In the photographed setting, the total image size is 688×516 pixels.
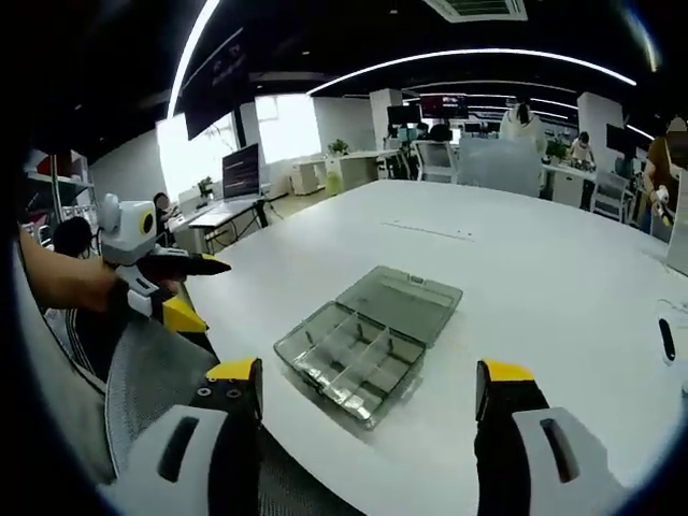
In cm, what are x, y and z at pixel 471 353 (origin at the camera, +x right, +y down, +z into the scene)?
(15.0, 12.5, 26.4)

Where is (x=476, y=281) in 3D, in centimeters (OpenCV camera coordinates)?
(22.3, 3.8, 39.4)

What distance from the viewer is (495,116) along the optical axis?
4121 mm

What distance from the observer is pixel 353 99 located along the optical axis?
5.159 metres

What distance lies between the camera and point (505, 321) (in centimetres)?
29.3

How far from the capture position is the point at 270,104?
12.561 ft

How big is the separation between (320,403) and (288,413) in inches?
1.74

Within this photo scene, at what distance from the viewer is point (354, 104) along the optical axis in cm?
523.3

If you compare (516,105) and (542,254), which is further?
(516,105)

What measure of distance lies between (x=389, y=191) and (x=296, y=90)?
5.005m

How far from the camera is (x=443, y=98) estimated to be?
2.265 metres

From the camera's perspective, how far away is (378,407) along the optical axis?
0.184 metres

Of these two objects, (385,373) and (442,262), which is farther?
(442,262)

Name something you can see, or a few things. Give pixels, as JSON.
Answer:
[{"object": "white table", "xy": [558, 269]}, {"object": "clear compartment box", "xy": [362, 335]}]

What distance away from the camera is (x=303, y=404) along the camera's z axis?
0.236m

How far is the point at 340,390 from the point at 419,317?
14.8cm

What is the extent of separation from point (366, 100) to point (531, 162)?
244.59 inches

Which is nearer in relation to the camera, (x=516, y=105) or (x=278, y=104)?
(x=516, y=105)
